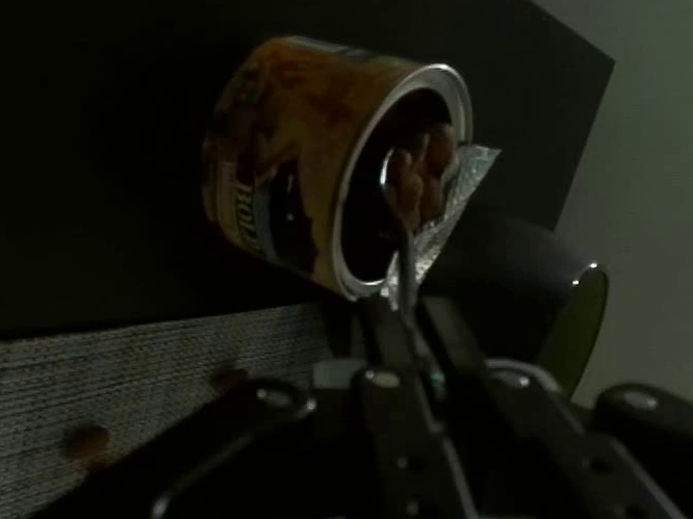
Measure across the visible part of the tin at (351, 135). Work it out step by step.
Physical size ≈ 7.3 cm
Endpoints: (288, 270), (389, 56)
Size in the image = √((389 − 288)² + (270 − 56)²) = 237 px
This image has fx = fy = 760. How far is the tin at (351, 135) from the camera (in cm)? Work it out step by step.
Distance = focal length × physical size / size in the image = 760 × 7.3 / 237 = 23.4 cm
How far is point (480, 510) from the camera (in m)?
0.13
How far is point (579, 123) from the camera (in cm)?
55.5
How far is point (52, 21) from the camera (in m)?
0.20
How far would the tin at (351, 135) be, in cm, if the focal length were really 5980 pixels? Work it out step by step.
Distance = focal length × physical size / size in the image = 5980 × 7.3 / 237 = 184.2 cm
